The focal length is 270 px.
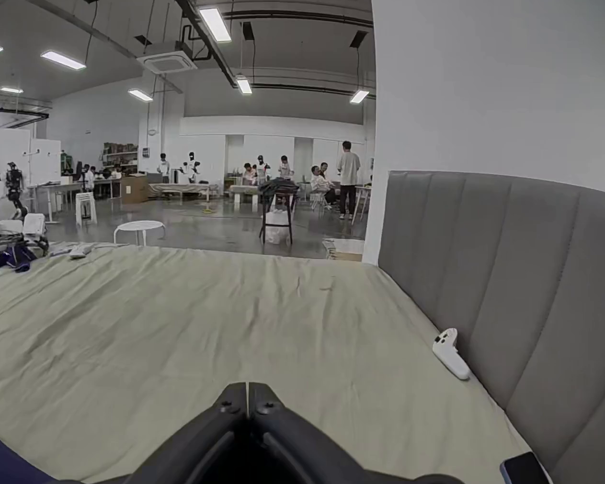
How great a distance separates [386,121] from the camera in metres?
1.31

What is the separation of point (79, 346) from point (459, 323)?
0.79 metres

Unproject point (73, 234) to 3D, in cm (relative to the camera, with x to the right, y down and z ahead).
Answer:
(-330.1, -19.7, 300.2)

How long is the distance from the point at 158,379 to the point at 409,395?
415 mm

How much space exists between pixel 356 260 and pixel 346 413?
260.7 centimetres

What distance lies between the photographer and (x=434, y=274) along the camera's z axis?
67.9 centimetres

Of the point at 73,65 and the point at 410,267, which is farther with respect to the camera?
the point at 73,65

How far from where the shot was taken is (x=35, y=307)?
0.43 metres

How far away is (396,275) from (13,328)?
1.12 m

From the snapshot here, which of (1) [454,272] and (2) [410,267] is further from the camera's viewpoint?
(2) [410,267]

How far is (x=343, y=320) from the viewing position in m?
0.62

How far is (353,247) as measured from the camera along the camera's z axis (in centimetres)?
344.2

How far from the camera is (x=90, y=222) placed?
3.80m

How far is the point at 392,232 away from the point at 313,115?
7.88 m

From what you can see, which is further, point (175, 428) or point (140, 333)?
point (140, 333)

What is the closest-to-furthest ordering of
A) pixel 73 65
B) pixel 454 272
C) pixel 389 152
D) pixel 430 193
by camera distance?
pixel 454 272
pixel 430 193
pixel 389 152
pixel 73 65

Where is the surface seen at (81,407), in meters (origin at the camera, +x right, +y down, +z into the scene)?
(-0.304, 0.234, 0.245)

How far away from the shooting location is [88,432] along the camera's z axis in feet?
0.70

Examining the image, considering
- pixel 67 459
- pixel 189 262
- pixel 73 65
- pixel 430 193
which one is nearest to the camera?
pixel 67 459

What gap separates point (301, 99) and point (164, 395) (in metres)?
8.79

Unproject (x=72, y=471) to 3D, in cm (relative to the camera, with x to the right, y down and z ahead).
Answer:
(-24.8, 26.2, 15.1)

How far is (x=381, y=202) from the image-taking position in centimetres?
137.1

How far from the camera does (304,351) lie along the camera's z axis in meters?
0.49
